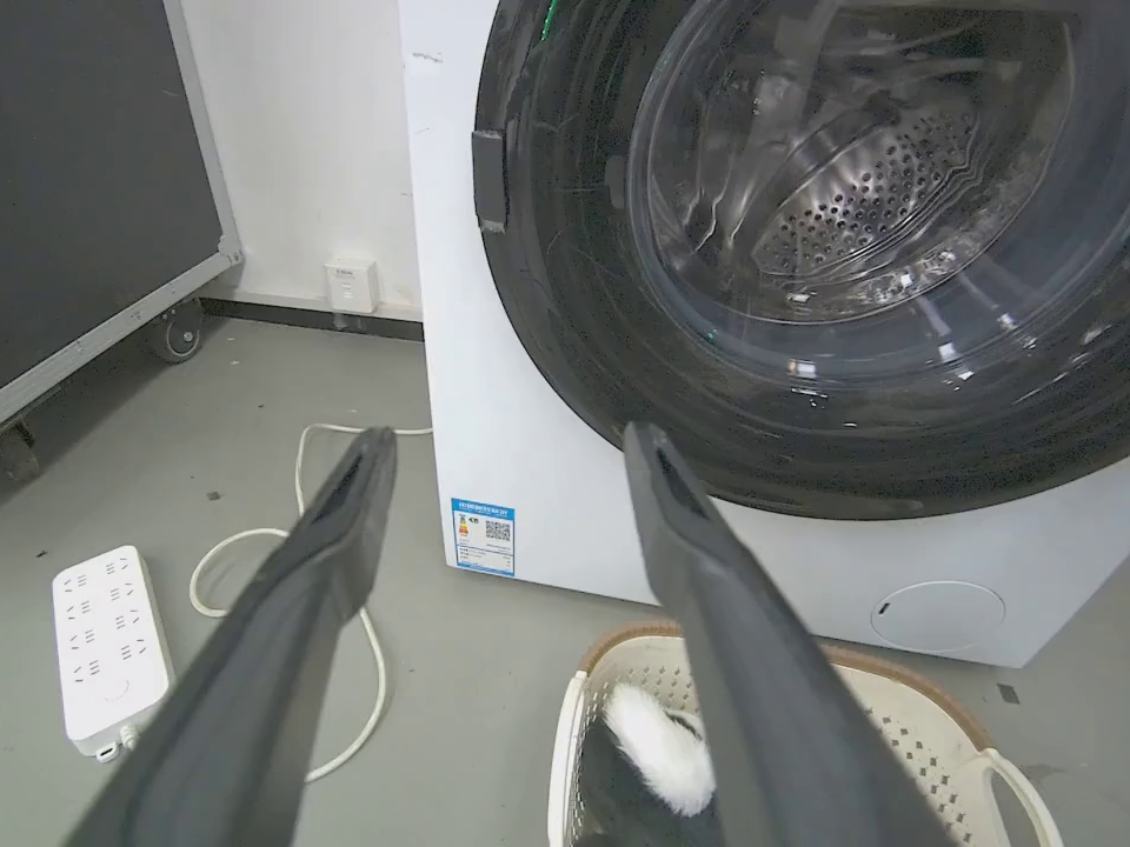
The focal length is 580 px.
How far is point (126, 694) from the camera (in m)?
0.54
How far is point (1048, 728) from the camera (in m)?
0.54
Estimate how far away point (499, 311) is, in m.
0.46
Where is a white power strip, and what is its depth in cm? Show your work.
Pixel: (113, 654)
Endpoints: (59, 659), (165, 648)
Size in pixels = sqrt((165 - 59)^2 + (659 - 648)^2) = 107 px
Physical size ≈ 10.9 cm
Depth = focal length * physical size / size in pixels = 580 * 10.9 / 107 = 59.1 cm
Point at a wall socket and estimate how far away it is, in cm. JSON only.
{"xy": [349, 272], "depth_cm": 110.8}
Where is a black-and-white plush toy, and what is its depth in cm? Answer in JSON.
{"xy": [647, 784], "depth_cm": 39.5}
